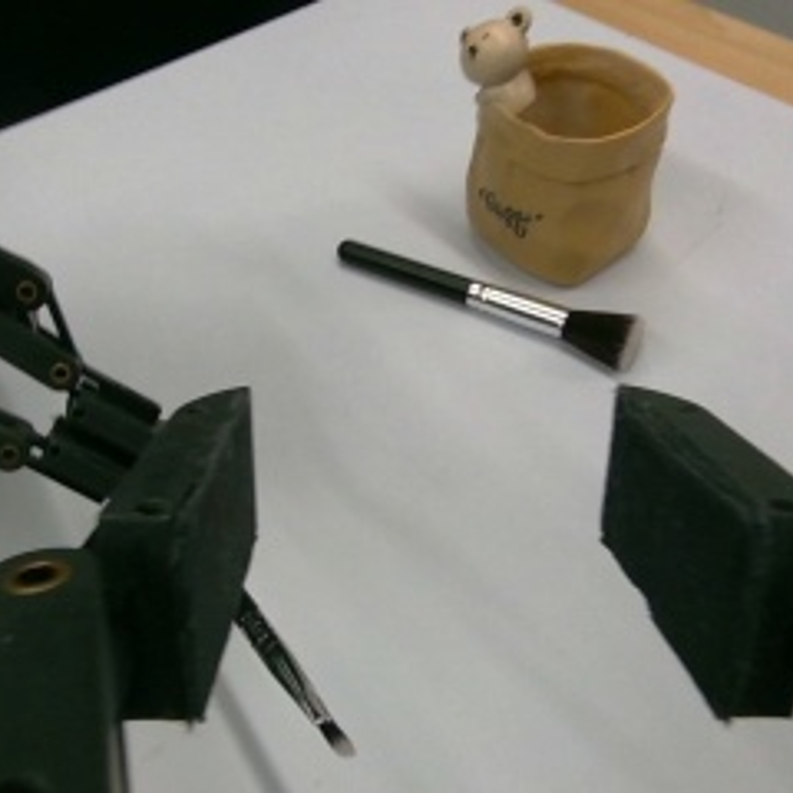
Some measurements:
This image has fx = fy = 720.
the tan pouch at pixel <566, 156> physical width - 74mm
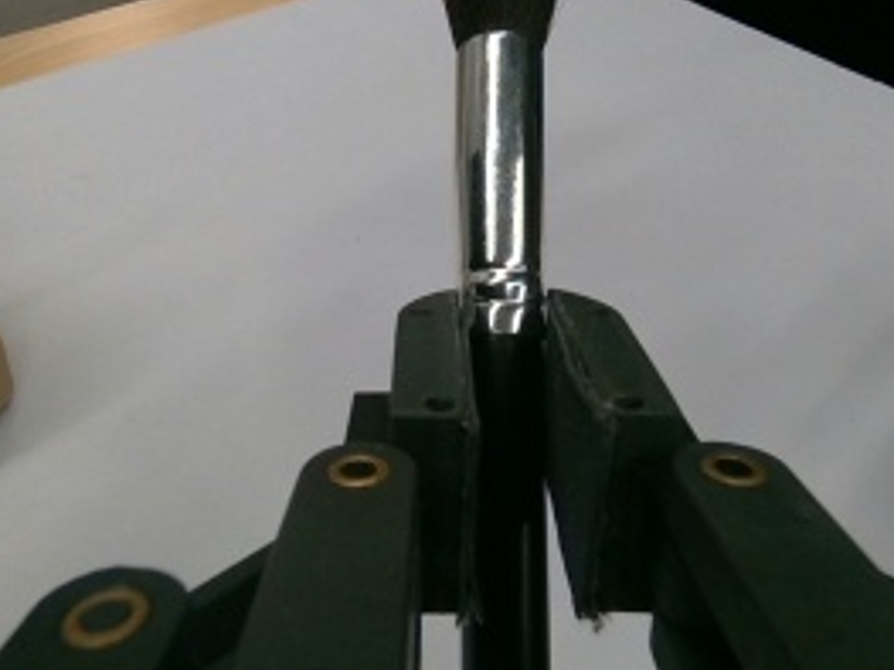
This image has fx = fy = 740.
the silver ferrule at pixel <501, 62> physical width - 10mm
